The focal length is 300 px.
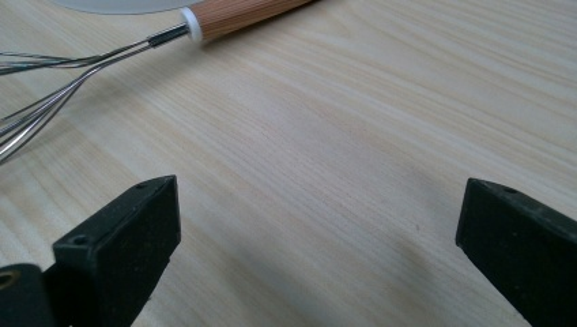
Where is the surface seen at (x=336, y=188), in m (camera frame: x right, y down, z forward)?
(0.021, 0.011, 0.125)

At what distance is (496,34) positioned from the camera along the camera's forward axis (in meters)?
0.165

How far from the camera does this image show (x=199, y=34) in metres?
0.153

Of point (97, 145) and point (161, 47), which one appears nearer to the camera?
point (97, 145)

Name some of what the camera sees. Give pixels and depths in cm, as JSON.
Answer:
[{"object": "whisk", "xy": [168, 36], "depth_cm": 15.3}]

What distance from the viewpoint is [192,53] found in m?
0.165

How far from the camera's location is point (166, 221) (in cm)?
7.8

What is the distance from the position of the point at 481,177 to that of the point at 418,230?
3.8 cm

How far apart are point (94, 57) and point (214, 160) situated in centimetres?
9.5

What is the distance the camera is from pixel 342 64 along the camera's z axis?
0.158 meters

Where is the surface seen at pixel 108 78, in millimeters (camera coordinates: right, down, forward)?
(-96, -46, 158)

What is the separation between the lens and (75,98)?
152 mm

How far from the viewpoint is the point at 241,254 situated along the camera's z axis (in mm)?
114

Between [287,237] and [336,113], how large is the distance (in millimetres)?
64

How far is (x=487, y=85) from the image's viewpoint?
0.486 feet

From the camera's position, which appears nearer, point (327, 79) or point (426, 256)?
point (426, 256)

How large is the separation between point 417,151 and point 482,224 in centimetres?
5.9

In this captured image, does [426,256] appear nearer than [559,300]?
No
